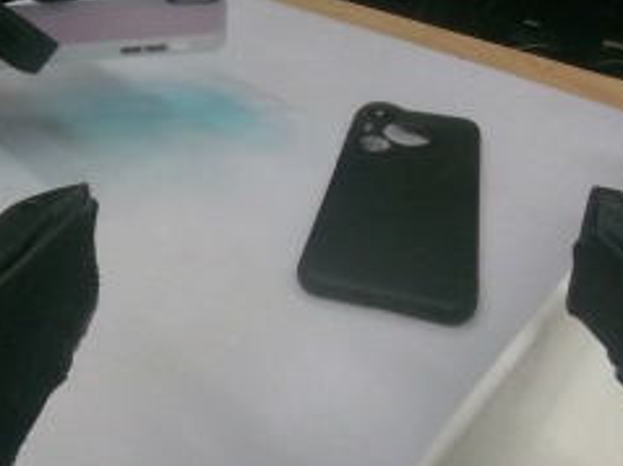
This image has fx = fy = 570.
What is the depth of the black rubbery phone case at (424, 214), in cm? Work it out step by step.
Actual span ≈ 7.6 cm
Edges: (326, 192), (478, 227)
Span in the image = √((478 - 326)² + (227 - 192)²) = 156 px
Distance from the camera = focal length × actual span / span in the image = 570 × 7.6 / 156 = 27.8 cm
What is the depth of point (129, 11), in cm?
32.5
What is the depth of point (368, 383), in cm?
21.3
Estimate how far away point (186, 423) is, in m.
0.201
